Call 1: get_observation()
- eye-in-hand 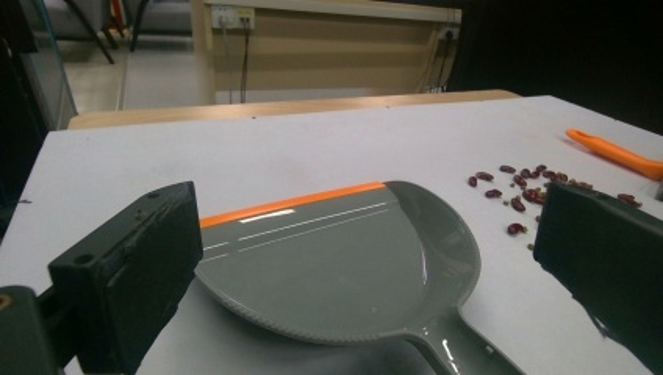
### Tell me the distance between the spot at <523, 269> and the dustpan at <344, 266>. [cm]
12.7 cm or so.

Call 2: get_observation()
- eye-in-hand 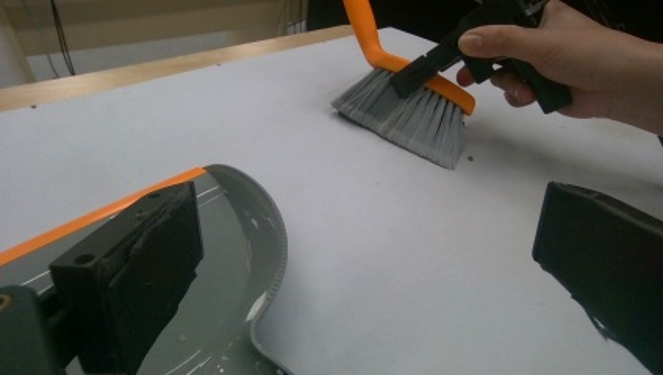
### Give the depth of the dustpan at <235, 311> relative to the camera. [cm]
18.0 cm, roughly.

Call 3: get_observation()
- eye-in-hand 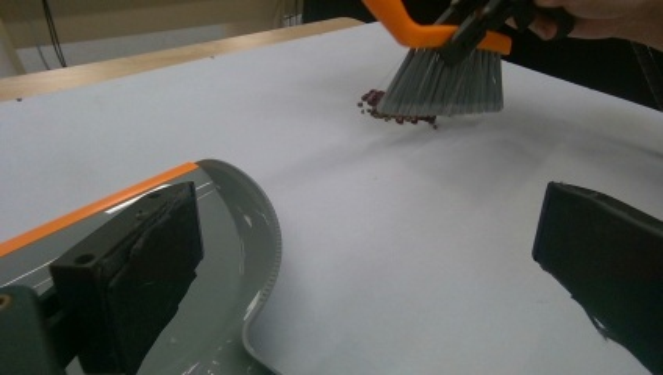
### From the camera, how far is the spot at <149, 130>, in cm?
29.1 cm, roughly.

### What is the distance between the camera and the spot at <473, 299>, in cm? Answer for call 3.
Its depth is about 20.0 cm.

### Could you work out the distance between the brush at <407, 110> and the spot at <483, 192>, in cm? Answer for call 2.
approx 10.8 cm

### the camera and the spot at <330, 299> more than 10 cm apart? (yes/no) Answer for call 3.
yes

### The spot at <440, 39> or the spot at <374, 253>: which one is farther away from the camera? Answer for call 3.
The spot at <440, 39> lies farther out.

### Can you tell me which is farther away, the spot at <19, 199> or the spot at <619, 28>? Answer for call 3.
The spot at <619, 28>, it's more distant.

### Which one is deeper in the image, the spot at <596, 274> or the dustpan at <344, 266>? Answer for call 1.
The more distant is the dustpan at <344, 266>.

